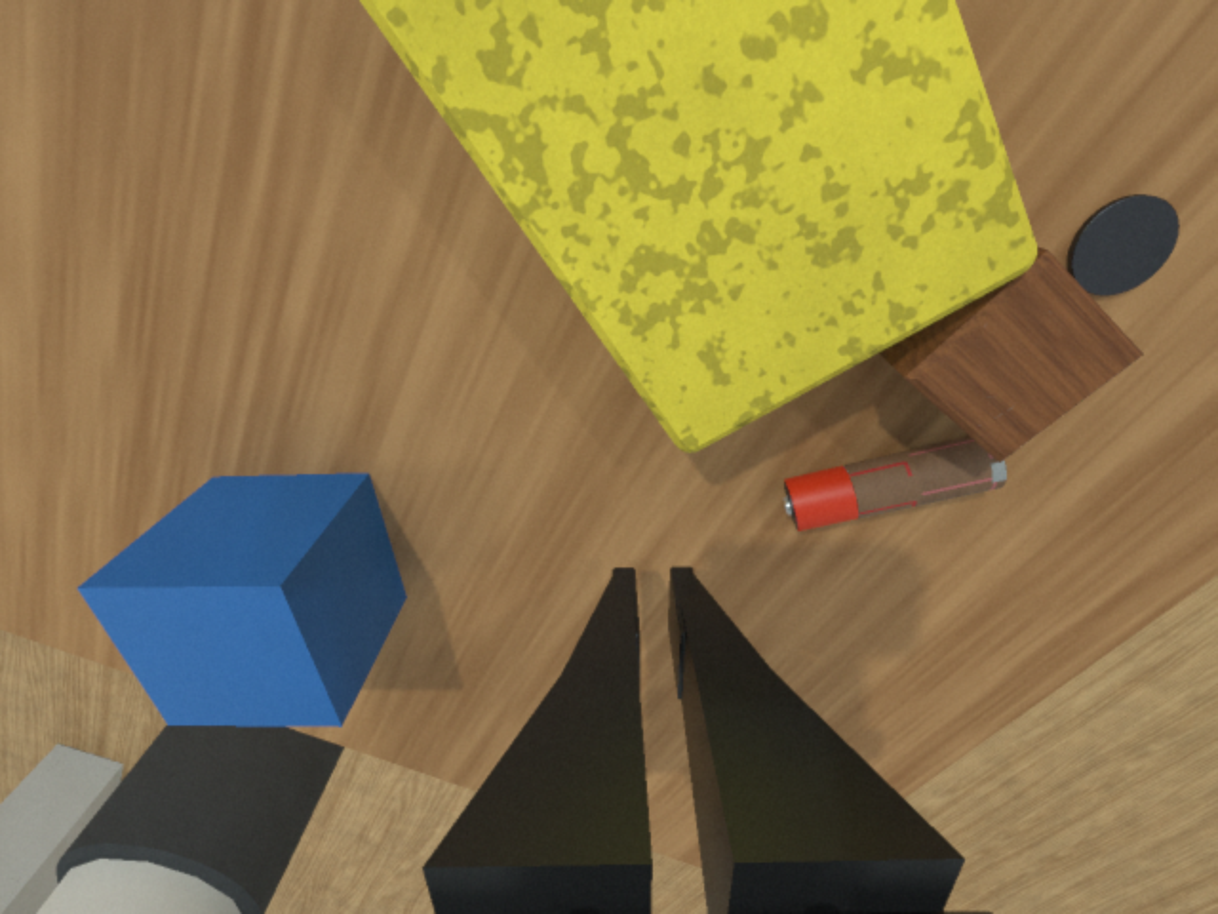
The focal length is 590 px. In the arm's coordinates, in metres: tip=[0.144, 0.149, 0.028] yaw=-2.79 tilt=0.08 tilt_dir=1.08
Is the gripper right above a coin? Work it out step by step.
Coin: pixel (1123, 244)
Going straight down, the gripper lands at: (651, 544)
Error right in the picture ≈ 0.100 m
Error up in the picture ≈ 0.084 m
Picture right, in the arm's axes = (cos(yaw), sin(yaw)) = (cos(-2.79), sin(-2.79)) = (-0.939, -0.344)
Picture up, in the arm's axes = (-sin(yaw), cos(yaw)) = (0.344, -0.939)
Move = error right × picture right + error up × picture up = 0.100 × (-0.939, -0.344) + 0.084 × (0.344, -0.939) = (-0.065, -0.113) m
Target = tip + move = (0.144, 0.149) + (-0.065, -0.113) = (0.079, 0.036) m
Distance to move = √((-0.065)² + (-0.113)²) = 0.130 m
Lined up (within 0.02 m)? 0.130 ≥ 0.02, so no
